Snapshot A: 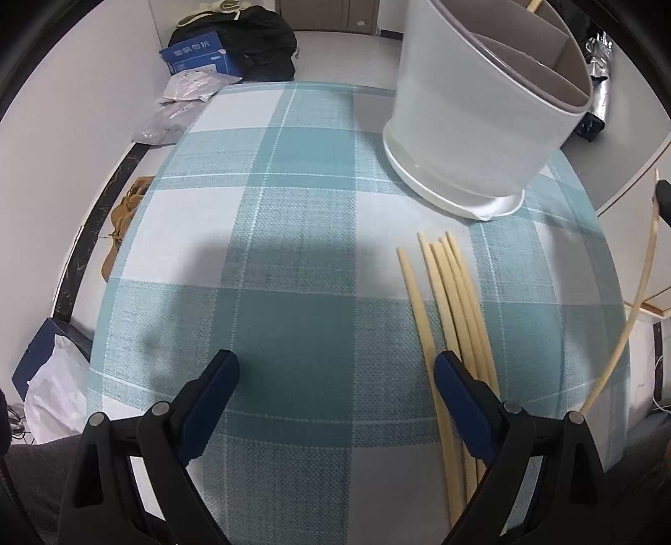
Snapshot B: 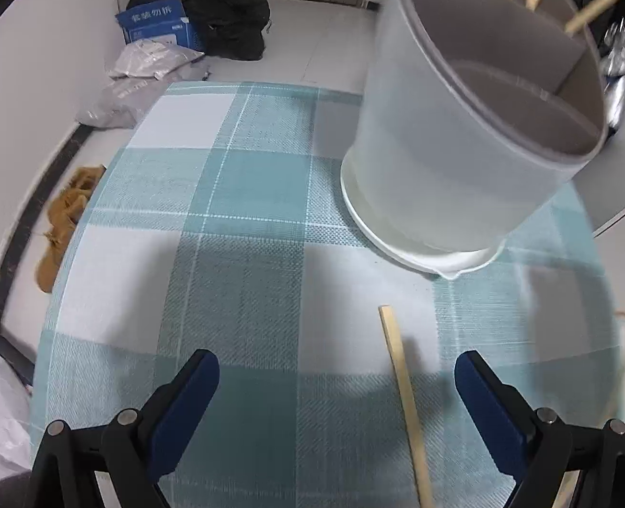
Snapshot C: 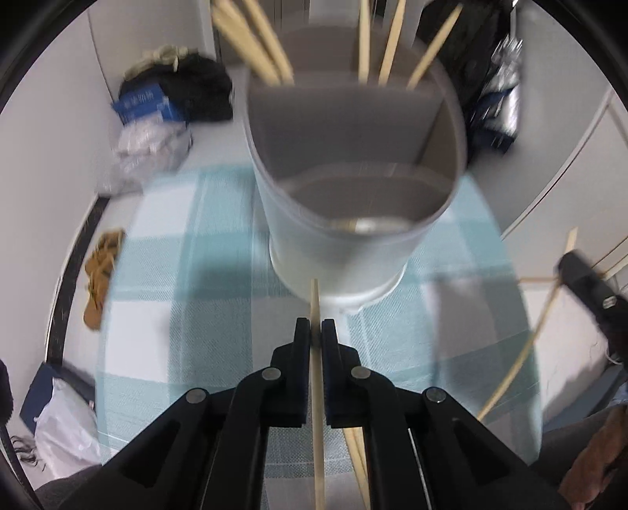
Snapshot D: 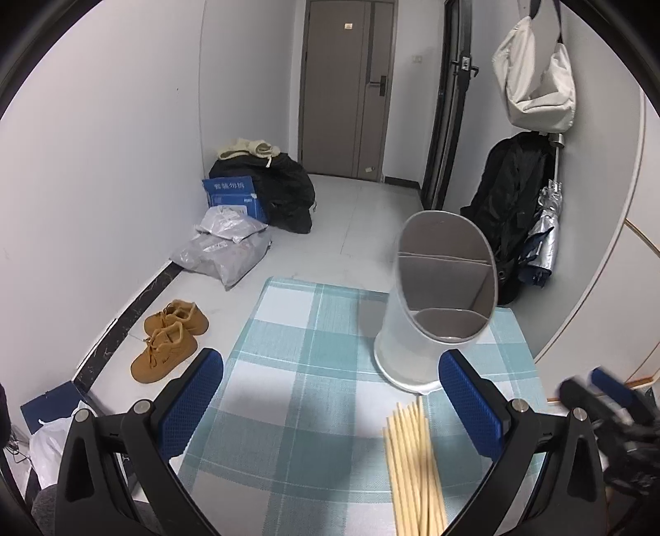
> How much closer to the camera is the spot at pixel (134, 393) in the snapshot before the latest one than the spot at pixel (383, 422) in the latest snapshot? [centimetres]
9.0 cm
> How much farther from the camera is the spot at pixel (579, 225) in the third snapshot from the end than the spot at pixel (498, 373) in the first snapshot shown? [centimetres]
8.7 cm
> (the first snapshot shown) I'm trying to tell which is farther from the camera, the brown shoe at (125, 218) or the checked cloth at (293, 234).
The brown shoe
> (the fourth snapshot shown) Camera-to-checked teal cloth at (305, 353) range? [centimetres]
30.2 cm
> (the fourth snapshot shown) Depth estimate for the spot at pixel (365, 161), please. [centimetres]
227.8 cm
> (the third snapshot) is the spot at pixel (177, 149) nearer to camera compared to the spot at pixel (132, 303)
No
